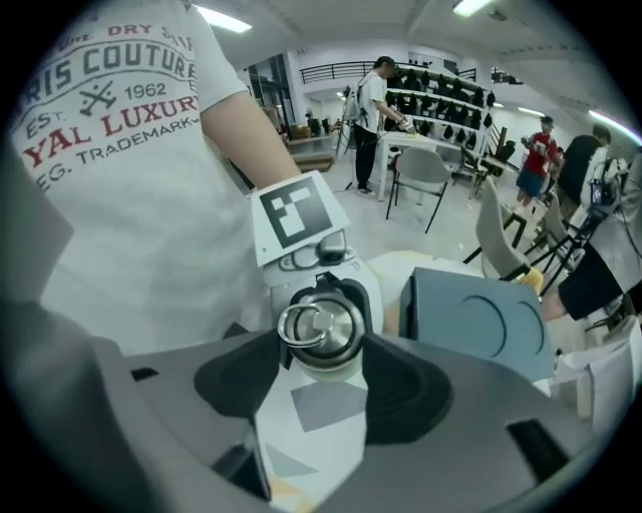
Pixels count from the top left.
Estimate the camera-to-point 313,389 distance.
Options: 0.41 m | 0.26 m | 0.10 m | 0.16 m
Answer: 0.16 m
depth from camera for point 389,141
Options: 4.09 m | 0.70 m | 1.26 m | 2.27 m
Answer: 1.26 m
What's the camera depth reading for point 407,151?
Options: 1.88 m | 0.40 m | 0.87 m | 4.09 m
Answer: 0.87 m
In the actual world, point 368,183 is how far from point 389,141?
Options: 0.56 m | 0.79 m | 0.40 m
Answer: 0.79 m
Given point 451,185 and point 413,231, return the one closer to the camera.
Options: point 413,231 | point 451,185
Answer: point 413,231
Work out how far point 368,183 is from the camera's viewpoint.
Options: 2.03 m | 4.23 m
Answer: 2.03 m
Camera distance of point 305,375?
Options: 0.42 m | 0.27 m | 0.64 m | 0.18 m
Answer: 0.18 m
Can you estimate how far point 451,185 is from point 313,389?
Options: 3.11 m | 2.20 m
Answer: 3.11 m
